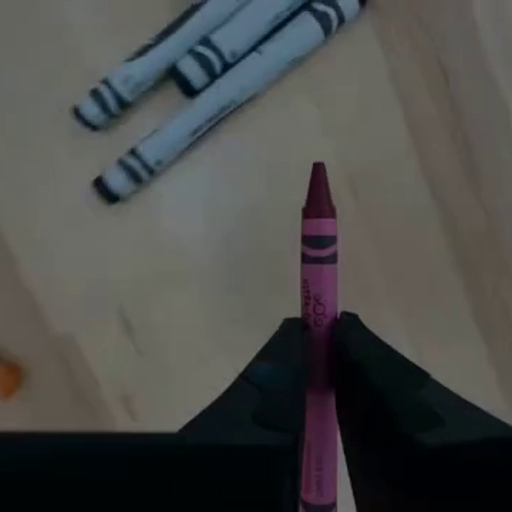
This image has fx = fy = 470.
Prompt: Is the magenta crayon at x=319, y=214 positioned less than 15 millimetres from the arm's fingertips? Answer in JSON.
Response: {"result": false}

